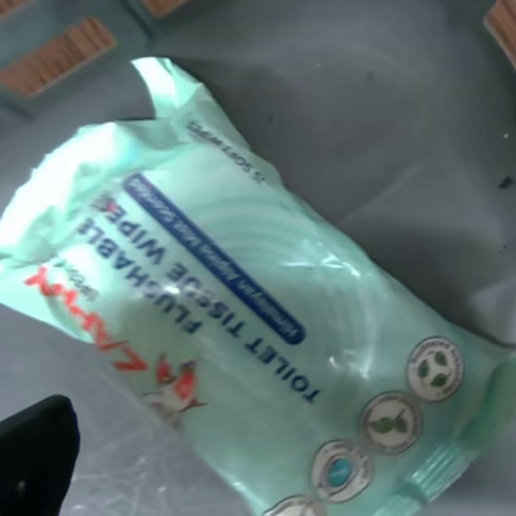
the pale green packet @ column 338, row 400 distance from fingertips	8 mm
